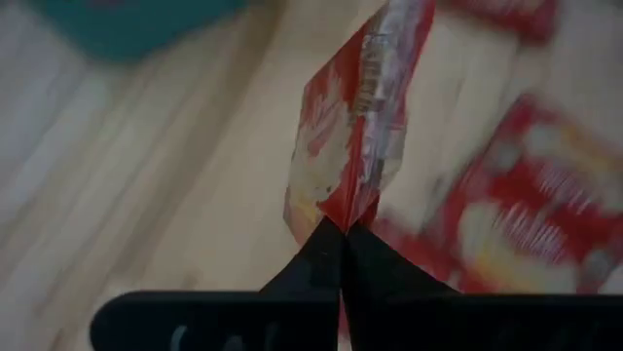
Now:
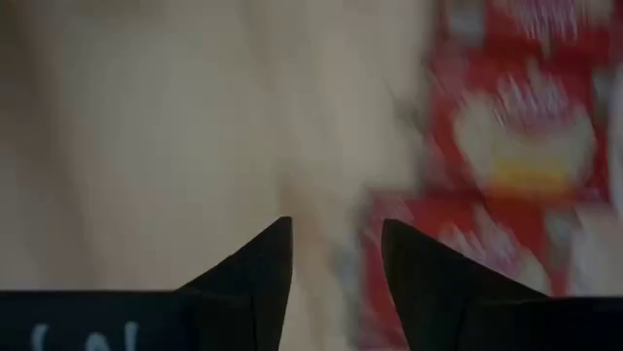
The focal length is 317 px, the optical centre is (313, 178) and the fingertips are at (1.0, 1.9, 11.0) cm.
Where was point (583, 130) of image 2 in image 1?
[564, 274]
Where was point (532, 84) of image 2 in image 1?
[535, 222]
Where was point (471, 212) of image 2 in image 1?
[446, 271]
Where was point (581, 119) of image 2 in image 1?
[566, 266]
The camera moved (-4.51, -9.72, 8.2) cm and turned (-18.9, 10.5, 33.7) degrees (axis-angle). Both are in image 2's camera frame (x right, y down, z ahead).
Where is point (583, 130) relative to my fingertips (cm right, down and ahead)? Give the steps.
In image 1: (564, 274)
Lens distortion: small
Without the rotation = (564, 274) rotated by (18.9, -10.5, -33.7) degrees = (469, 43)
Parallax in x = 469 - 583 = -114 px
Pixels from centre = 469 - 313 = 156 px
Depth = (focal length × move right - pixels from centre × move ahead) / parallax = (317 × (-4.51) - 156 × 8.2) / (-114) = (-1429.67 - 1279.2) / (-114) = -2708.87 / (-114) = 23.8 cm
Right of the camera ≈ 20.6 cm
Down from the camera ≈ -3.7 cm
Offset = (right, down, depth) - fingertips = (20.6, -3.7, 23.8) - (1.0, 1.9, 11.0) = (19.6, -5.6, 12.8) cm
Would closing now pinch that exact spot? no
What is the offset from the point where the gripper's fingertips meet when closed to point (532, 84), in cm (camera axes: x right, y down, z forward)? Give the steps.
In image 1: (535, 222)
Lens distortion: small
Without the rotation = (535, 222) rotated by (18.9, -10.5, -33.7) degrees = (430, 12)
Parallax in x = 430 - 532 = -102 px
Pixels from centre = 430 - 313 = 117 px
Depth = (focal length × move right - pixels from centre × move ahead) / parallax = (317 × (-4.51) - 117 × 8.2) / (-102) = (-1429.67 - 959.4) / (-102) = -2389.07 / (-102) = 23.4 cm
Right of the camera ≈ 16.4 cm
Down from the camera ≈ -7.1 cm
Offset = (right, down, depth) - fingertips = (16.4, -7.1, 23.4) - (1.0, 1.9, 11.0) = (15.4, -9.0, 12.4) cm
Would closing now pinch that exact spot? no
